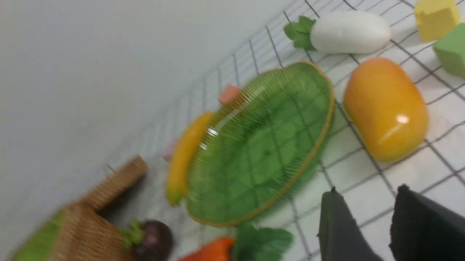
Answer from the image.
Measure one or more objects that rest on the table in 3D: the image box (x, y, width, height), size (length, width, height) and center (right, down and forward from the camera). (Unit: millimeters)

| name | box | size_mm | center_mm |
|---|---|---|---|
| orange toy fruit | [343, 57, 86, 105] | [96, 59, 53] | [144, -18, 305] |

